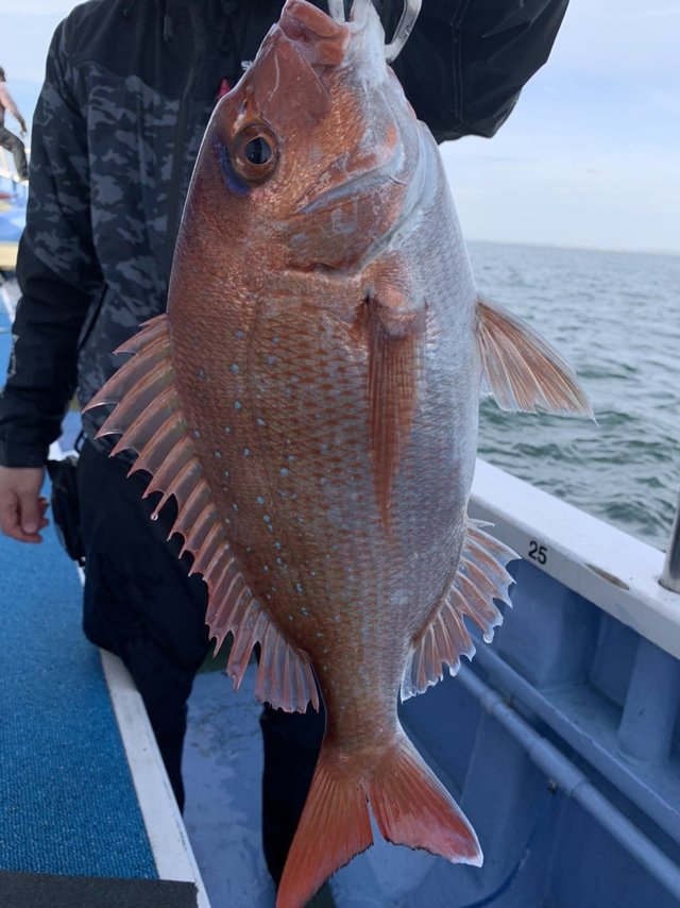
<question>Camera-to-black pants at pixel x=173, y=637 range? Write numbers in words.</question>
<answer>One hundred sixty-five centimetres</answer>
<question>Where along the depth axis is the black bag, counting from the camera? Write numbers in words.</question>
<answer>One hundred seventy-three centimetres</answer>
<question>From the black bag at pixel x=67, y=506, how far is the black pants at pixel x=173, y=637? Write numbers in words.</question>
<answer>Twenty-six centimetres</answer>
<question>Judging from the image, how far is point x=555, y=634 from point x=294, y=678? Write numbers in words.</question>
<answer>Seventy-two centimetres</answer>
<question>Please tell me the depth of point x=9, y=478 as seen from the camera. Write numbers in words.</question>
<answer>One hundred sixty-seven centimetres</answer>
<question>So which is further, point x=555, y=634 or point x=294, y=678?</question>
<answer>Point x=555, y=634</answer>
